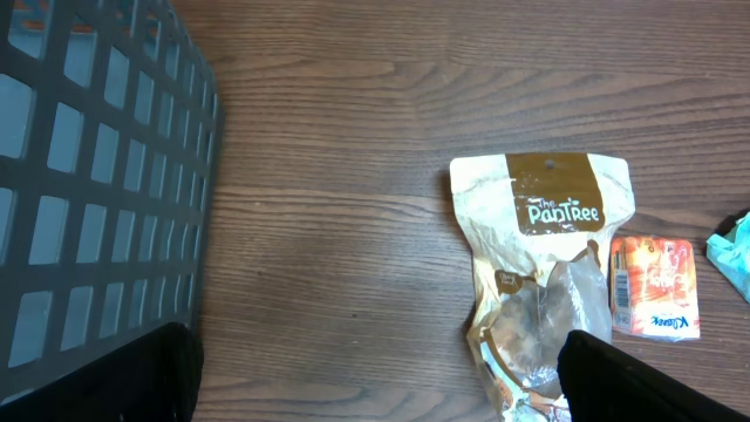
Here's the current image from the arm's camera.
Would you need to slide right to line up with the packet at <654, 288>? Yes
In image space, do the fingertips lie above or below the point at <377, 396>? Above
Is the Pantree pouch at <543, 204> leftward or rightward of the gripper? right
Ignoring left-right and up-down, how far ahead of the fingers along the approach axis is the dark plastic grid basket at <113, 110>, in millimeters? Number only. 107
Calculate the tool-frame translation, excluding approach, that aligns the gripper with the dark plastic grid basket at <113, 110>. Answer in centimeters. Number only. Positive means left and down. (+12.2, -3.7)
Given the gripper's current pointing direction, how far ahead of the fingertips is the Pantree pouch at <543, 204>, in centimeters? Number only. 18.4
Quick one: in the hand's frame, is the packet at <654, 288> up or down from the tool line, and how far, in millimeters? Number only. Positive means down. +108
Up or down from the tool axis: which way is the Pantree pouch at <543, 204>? down
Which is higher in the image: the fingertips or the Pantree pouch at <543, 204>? The Pantree pouch at <543, 204>
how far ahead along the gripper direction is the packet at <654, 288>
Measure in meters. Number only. 0.164
